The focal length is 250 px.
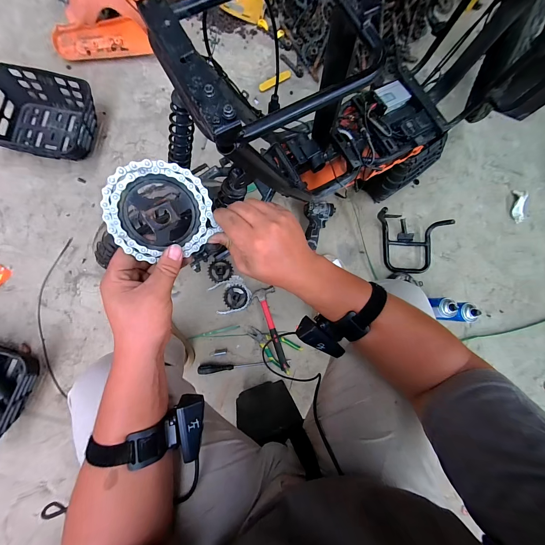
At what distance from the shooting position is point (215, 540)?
330mm

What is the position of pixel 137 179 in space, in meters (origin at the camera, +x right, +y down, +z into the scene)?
(-0.135, -0.093, 0.250)

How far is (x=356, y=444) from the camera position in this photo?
38.3cm

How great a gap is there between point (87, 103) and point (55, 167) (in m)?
0.229

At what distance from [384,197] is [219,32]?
0.875 meters

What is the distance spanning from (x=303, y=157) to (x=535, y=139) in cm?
86.2

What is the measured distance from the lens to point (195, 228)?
0.943 ft

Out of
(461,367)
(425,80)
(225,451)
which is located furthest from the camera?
(425,80)

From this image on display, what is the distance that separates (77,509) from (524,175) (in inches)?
52.46

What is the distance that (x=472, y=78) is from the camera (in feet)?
2.783

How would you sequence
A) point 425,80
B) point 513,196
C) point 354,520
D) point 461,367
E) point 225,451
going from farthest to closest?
1. point 513,196
2. point 425,80
3. point 225,451
4. point 461,367
5. point 354,520

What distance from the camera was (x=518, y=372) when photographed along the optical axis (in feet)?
2.941

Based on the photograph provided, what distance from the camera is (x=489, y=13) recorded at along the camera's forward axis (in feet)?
1.704

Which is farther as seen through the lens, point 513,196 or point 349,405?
point 513,196

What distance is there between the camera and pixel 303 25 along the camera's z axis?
0.914 metres

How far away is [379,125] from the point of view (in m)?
0.654

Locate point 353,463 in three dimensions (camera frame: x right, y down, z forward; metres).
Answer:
(0.123, 0.289, 0.378)

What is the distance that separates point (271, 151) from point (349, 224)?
414 mm

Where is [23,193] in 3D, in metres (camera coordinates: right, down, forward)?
(-0.793, -0.254, 0.797)

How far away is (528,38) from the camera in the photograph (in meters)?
0.554

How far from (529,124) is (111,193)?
4.186ft

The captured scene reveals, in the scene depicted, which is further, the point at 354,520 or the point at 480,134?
the point at 480,134

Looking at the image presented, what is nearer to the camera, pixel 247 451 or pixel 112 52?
pixel 247 451
